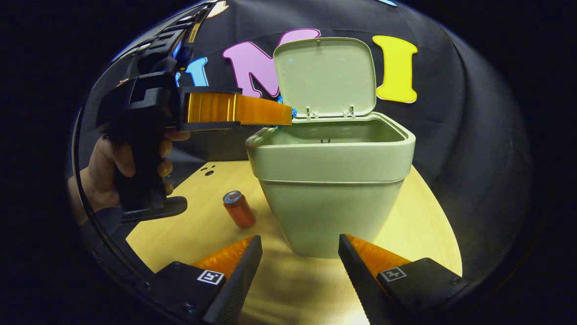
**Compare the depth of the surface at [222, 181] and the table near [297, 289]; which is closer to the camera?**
the table near [297, 289]

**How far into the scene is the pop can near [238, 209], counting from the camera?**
36.3 cm

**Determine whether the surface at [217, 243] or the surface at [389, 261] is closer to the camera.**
the surface at [389, 261]

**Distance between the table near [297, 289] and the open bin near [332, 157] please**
30.0 cm

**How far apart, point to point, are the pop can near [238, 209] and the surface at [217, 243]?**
14.7 cm

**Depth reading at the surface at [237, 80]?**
48.3 cm

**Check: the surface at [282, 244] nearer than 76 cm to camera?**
yes

